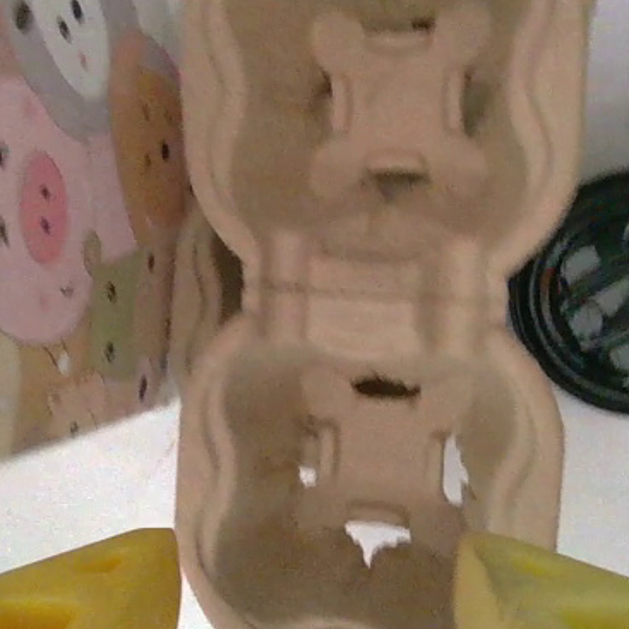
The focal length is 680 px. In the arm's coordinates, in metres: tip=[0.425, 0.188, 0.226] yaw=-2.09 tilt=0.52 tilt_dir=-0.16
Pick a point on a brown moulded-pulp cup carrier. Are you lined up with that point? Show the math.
Brown moulded-pulp cup carrier: pixel (374, 252)
Spot straight below the gripper: (395, 433)
Gap right in the image ≈ -0.003 m
Gap up in the image ≈ 0.055 m
Image right, in the arm's axes = (cos(yaw), sin(yaw)) = (cos(-2.09), sin(-2.09)) = (-0.496, -0.868)
Image up, in the arm's axes = (-sin(yaw), cos(yaw)) = (0.868, -0.496)
Move = gap right * image right + gap up * image up = -0.003 * (-0.496, -0.868) + 0.055 * (0.868, -0.496) = (0.049, -0.025) m
Target = tip + move = (0.425, 0.188) + (0.049, -0.025) = (0.474, 0.163) m
Length of the move = sqrt(0.049^2 + (-0.025)^2) = 0.055 m
Lined up (within 0.02 m)? 0.055 >= 0.02, so no
